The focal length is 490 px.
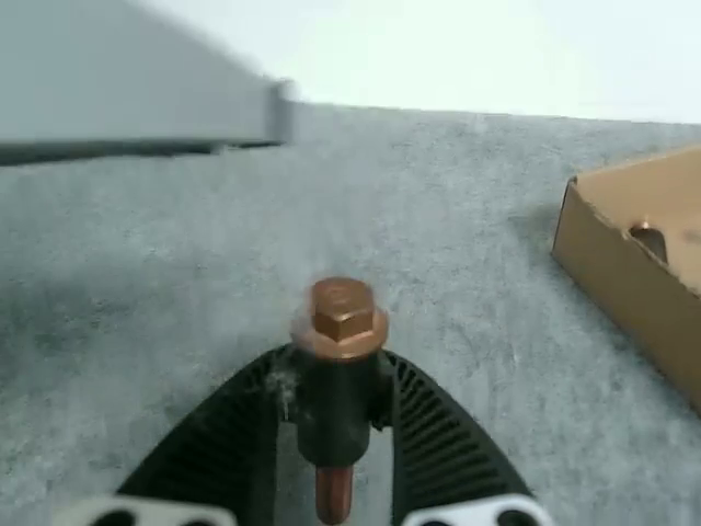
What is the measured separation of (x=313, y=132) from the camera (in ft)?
1.322

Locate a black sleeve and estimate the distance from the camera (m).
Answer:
[334,412], 0.109 m

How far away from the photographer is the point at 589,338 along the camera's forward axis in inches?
9.11

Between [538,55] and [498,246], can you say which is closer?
[498,246]

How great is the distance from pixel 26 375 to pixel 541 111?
1.271ft

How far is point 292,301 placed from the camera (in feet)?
0.850

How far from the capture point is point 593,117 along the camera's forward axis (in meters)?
0.394

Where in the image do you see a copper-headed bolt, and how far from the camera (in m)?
(343, 318), 0.100 m

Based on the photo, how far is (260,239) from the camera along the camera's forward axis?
0.301 meters

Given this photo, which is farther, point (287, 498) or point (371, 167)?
point (371, 167)

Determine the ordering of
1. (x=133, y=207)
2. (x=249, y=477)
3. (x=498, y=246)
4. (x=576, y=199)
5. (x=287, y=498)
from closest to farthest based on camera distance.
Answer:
(x=249, y=477)
(x=287, y=498)
(x=576, y=199)
(x=498, y=246)
(x=133, y=207)

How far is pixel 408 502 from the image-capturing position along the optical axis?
8.0cm

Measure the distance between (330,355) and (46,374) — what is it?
0.639ft

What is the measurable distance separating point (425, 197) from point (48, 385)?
0.763 ft

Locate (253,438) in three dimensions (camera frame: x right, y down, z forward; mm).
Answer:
(-20, 33, 92)

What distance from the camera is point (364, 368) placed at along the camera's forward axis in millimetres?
104

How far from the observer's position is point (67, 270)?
0.940 ft

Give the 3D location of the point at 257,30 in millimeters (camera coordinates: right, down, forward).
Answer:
(-88, -195, 415)

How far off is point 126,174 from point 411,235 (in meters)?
0.223
